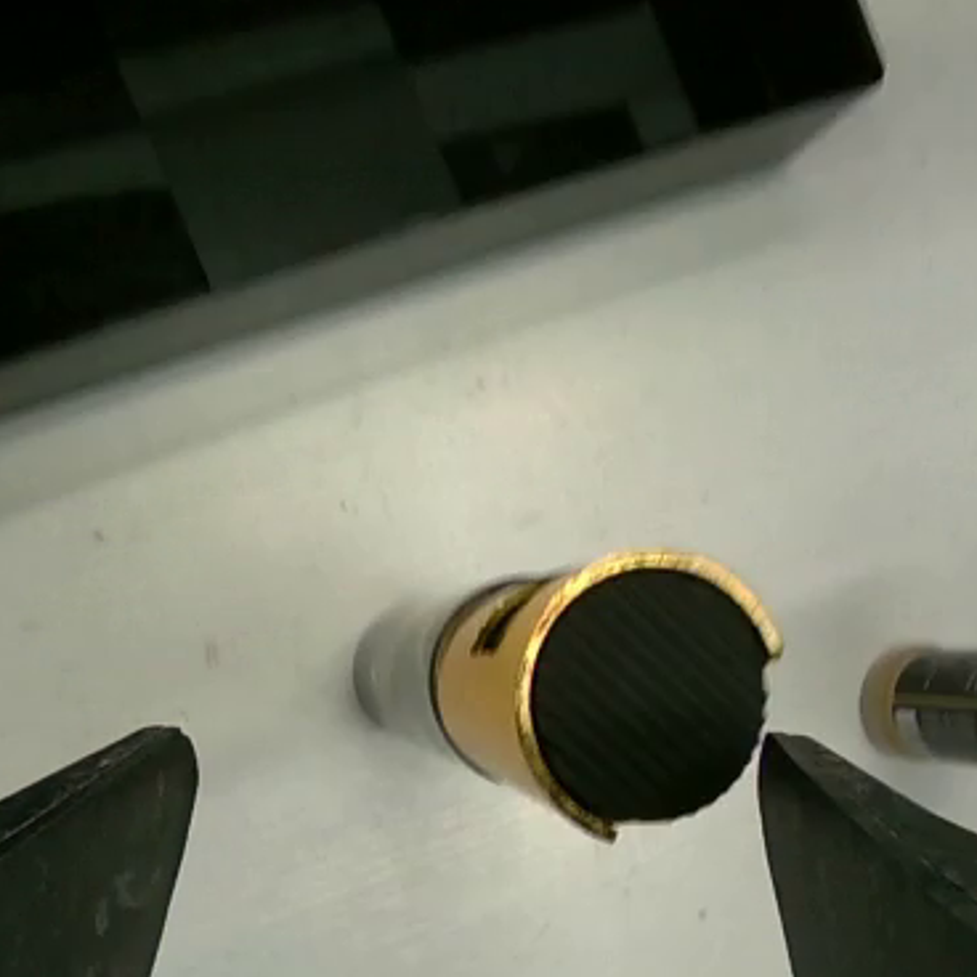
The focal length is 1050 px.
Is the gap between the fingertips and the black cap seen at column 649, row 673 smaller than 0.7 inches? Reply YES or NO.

NO.

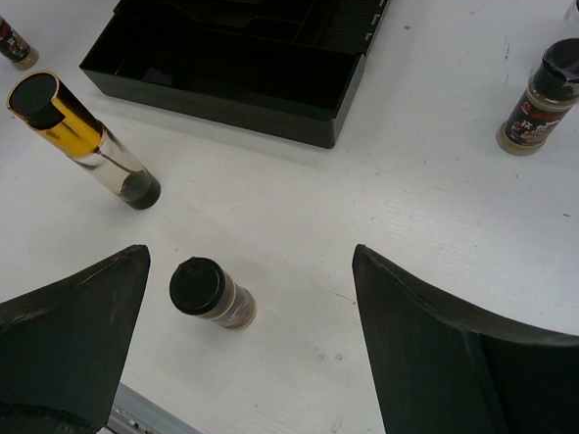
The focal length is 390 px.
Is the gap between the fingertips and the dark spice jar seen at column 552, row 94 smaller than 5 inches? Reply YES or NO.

NO.

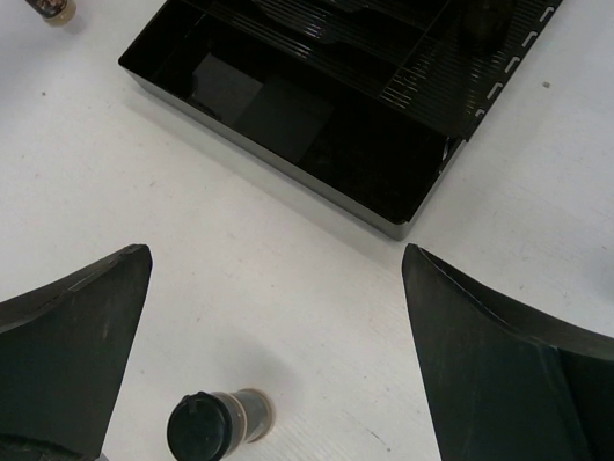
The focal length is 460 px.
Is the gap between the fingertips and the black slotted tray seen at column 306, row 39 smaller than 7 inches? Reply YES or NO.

NO.

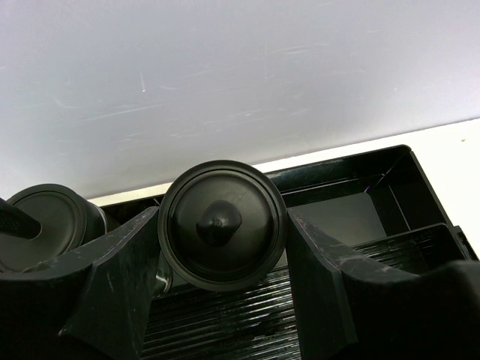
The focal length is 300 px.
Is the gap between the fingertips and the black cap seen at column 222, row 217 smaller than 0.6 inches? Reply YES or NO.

NO.

